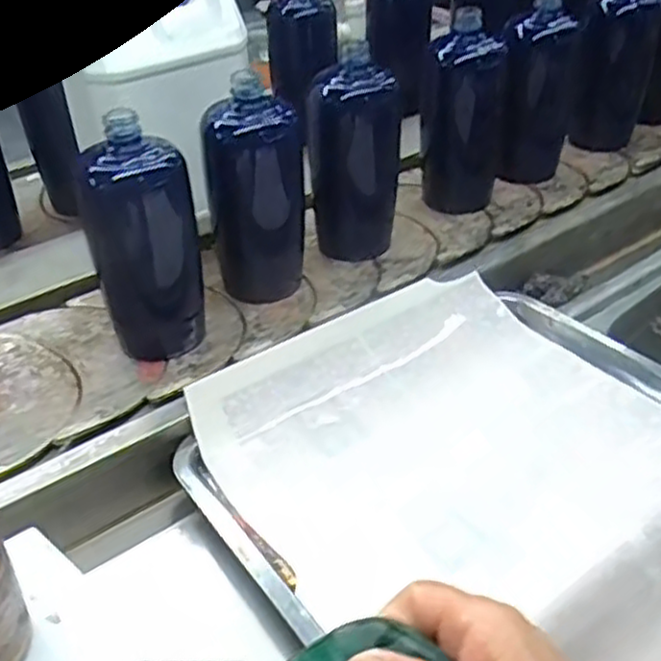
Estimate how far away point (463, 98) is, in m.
0.733
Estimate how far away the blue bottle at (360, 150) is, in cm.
69.2
